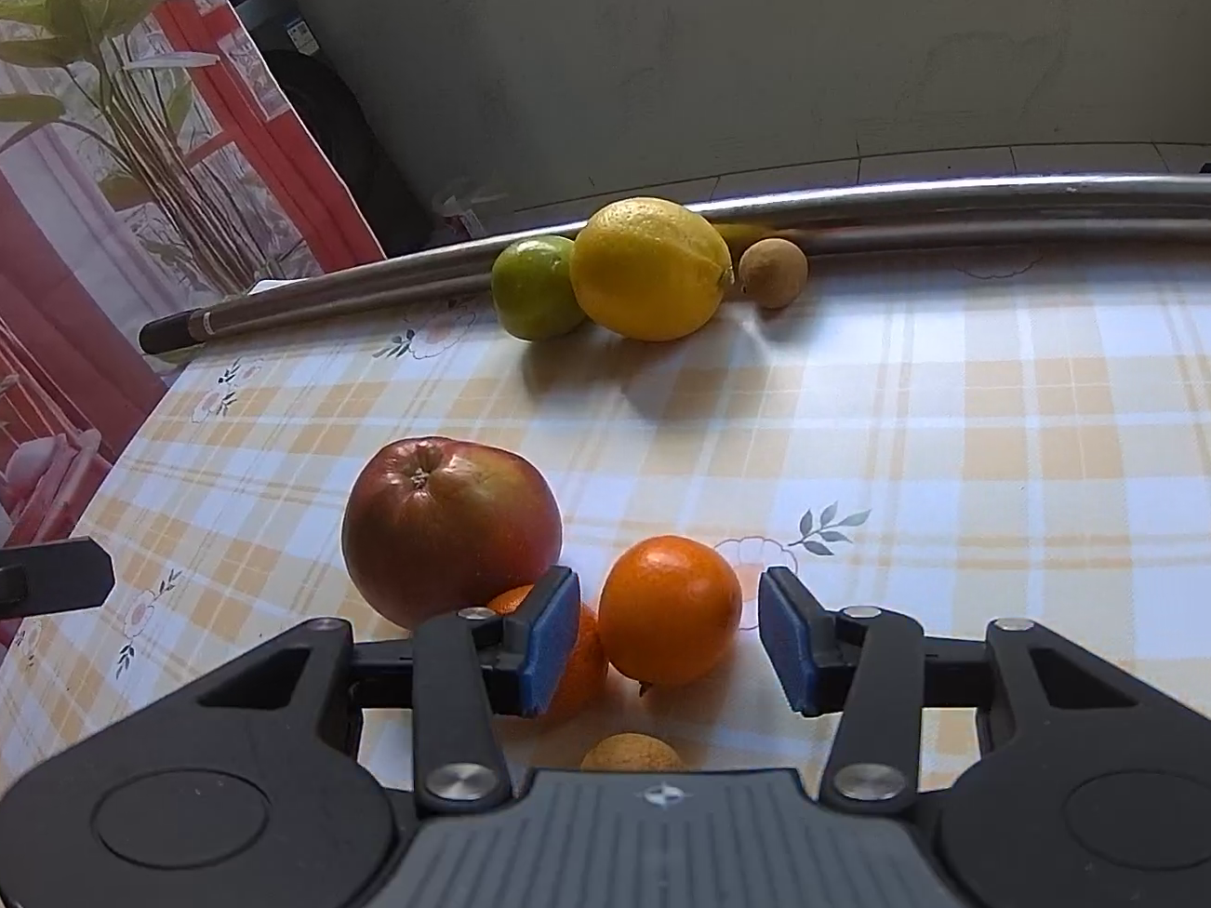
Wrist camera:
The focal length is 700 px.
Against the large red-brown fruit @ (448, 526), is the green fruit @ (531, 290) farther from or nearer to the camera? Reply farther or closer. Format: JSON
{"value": "farther"}
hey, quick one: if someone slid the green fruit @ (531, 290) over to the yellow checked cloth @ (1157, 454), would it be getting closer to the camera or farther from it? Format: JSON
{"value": "closer"}
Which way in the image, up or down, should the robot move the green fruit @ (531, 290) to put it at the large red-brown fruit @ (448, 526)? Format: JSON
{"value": "down"}
